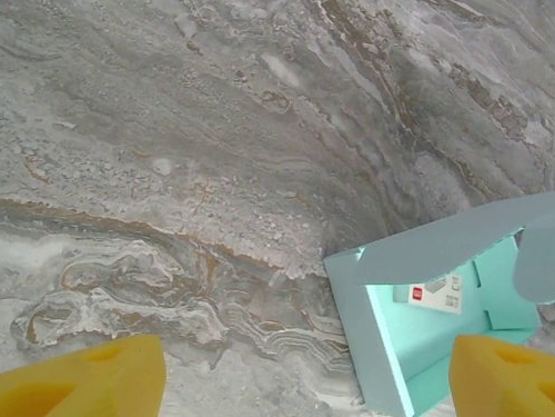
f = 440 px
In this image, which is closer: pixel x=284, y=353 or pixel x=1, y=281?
pixel x=1, y=281
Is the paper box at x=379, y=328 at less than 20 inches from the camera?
yep
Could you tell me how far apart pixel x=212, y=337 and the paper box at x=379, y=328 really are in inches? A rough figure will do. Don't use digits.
four inches
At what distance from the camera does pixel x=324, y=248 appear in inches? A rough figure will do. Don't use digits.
twelve inches
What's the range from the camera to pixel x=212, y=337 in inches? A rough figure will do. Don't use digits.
ten inches
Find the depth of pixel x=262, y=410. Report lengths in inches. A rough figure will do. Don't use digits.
ten inches
